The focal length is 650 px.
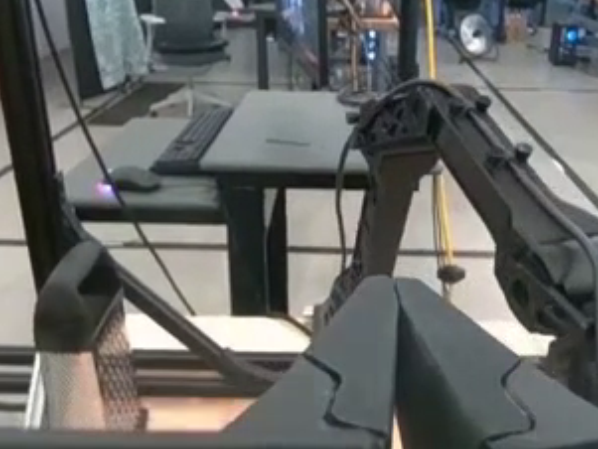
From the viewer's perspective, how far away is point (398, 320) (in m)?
0.087

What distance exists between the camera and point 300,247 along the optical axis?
308.6cm

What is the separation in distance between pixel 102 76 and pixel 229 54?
103.6cm

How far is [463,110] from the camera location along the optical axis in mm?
494

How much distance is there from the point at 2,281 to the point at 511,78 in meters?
5.360

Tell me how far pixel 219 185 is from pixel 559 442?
1.231 m

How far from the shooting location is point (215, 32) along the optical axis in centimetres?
508.3

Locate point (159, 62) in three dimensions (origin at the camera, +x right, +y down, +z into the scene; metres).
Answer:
(-1.111, -1.308, 5.198)

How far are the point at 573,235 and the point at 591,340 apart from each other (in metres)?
0.074

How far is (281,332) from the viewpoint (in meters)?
0.948

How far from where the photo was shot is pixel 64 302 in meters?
0.621

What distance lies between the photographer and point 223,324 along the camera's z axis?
3.205ft

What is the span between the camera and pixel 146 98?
5202 mm

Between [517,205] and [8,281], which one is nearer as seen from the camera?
[517,205]

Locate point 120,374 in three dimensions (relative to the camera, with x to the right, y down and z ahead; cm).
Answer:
(-19.4, 16.3, 72.4)

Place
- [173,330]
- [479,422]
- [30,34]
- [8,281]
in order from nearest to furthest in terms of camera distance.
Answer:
[479,422] < [30,34] < [173,330] < [8,281]

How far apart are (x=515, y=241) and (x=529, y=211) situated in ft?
0.089

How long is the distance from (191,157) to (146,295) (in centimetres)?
64.1

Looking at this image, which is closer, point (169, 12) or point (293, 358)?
point (293, 358)

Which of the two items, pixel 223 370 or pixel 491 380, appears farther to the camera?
pixel 223 370

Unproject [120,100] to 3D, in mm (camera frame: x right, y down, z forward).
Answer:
(-1420, -998, 5196)

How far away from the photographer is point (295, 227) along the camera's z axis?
10.741 ft

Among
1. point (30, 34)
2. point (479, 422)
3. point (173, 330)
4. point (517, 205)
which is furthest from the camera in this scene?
point (173, 330)
